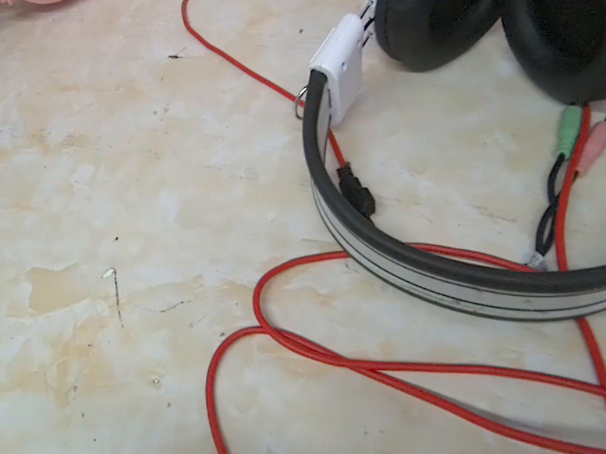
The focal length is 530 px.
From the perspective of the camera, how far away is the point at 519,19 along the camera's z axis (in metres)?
0.33

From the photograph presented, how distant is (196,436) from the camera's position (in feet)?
0.72

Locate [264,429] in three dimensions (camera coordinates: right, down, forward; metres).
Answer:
(-0.019, 0.078, 0.224)

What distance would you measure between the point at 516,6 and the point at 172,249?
22.7 centimetres

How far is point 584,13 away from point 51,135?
1.017 feet

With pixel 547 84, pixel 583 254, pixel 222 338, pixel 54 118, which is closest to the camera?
pixel 222 338

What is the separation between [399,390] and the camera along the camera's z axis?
23.5 centimetres

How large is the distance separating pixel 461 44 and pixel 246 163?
0.477ft

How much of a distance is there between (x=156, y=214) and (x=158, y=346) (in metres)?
0.08

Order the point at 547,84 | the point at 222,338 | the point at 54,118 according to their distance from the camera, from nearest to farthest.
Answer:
the point at 222,338, the point at 547,84, the point at 54,118

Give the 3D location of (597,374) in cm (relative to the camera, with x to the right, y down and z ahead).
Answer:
(10.5, 5.2, 23.9)

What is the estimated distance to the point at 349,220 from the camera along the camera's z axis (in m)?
0.24

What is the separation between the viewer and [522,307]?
0.24m

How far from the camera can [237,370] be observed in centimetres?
23.8

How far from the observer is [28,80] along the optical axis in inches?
14.63

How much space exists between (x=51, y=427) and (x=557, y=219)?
0.24 m

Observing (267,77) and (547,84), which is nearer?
(547,84)

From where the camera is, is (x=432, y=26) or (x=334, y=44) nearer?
(x=334, y=44)

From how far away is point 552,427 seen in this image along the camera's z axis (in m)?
0.23

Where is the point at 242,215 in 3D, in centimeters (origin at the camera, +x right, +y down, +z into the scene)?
(-3.6, -0.7, 28.8)

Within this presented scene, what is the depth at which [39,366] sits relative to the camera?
23.7cm

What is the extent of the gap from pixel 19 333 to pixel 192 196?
117 mm

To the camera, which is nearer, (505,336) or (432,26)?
(505,336)
